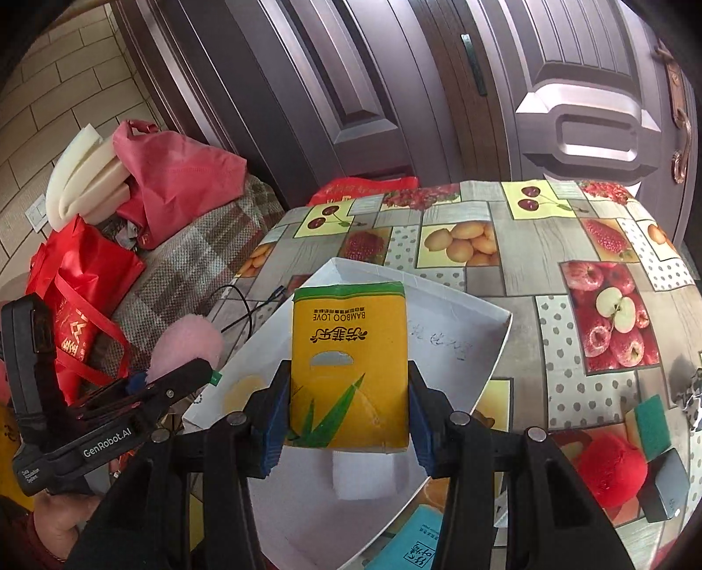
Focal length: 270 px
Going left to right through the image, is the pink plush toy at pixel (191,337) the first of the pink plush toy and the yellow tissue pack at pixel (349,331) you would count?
Yes
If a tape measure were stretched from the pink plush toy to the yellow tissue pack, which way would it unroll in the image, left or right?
Right
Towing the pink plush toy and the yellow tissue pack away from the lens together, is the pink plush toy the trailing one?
No
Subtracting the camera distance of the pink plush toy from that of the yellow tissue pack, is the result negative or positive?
Negative
